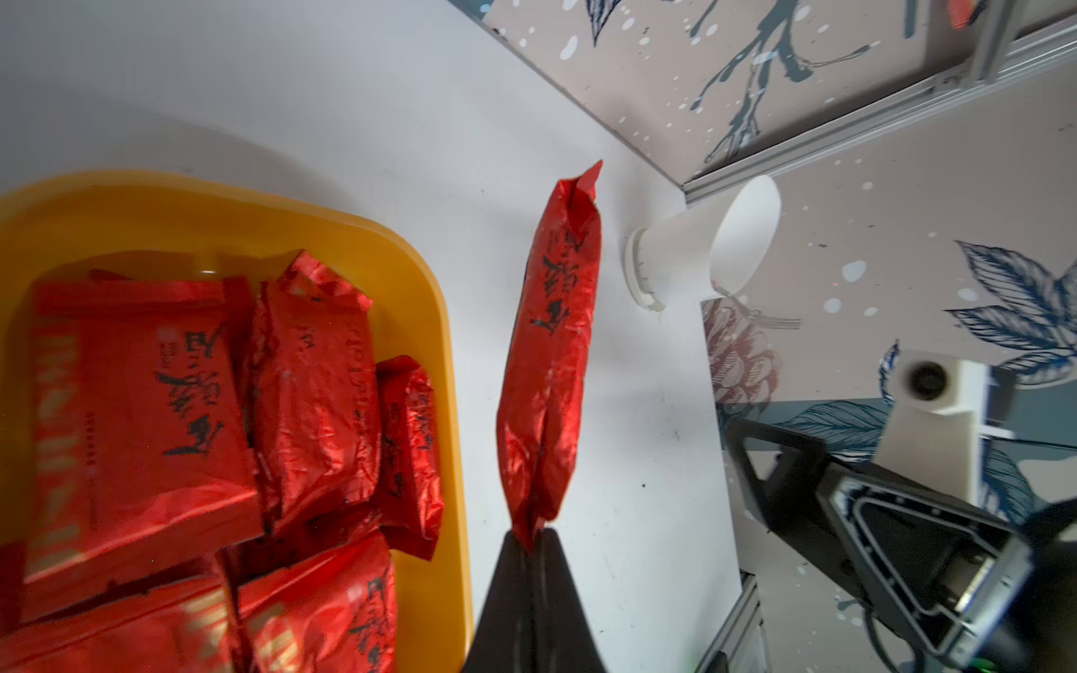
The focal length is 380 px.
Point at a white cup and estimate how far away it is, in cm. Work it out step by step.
Pixel: (701, 250)
Endpoints: (629, 287), (779, 219)
Apparent size = sqrt((779 - 629)^2 + (287 - 219)^2) = 165 px
True size ≈ 20.7 cm
Depth = focal length * true size / apparent size = 380 * 20.7 / 165 = 47.7 cm
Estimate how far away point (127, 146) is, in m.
0.178
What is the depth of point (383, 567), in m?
0.171
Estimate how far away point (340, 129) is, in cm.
25.7
